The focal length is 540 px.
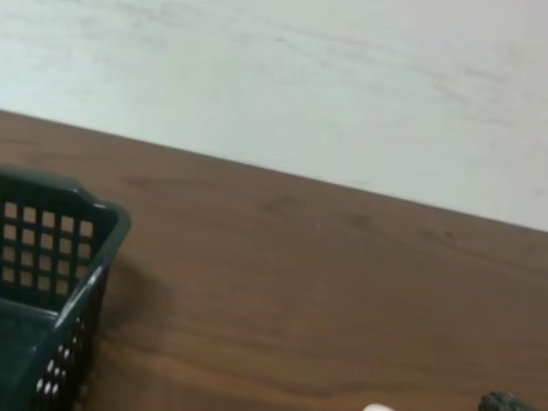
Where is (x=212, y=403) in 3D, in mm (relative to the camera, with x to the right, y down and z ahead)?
(-37, 118, 313)

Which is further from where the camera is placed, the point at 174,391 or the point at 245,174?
the point at 245,174

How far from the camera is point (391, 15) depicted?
1.762 feet

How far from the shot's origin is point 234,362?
1.141ft

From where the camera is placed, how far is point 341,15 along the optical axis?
1.754 feet

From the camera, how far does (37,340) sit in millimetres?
317

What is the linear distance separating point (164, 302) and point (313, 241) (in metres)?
0.17

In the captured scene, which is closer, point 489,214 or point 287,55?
point 287,55

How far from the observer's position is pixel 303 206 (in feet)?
1.88

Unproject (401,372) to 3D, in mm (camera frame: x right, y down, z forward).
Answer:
(88, 116, 379)

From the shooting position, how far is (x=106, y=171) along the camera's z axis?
537mm

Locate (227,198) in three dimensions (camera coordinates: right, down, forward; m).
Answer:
(-0.048, -0.007, 0.548)

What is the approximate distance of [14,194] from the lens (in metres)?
0.31

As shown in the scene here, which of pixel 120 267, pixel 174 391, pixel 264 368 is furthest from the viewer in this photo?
pixel 120 267

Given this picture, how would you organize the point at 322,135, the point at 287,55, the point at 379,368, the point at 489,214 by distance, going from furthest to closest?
the point at 489,214 → the point at 322,135 → the point at 287,55 → the point at 379,368

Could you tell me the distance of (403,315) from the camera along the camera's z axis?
1.443 feet

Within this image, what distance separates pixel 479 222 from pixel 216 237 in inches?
12.72

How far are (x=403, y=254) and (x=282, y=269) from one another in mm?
137

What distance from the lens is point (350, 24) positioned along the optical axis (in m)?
0.54

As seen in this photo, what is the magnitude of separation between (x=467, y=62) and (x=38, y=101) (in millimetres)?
458

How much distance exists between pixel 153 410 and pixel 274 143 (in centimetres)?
36.3

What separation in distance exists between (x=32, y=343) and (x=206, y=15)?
35.9 centimetres
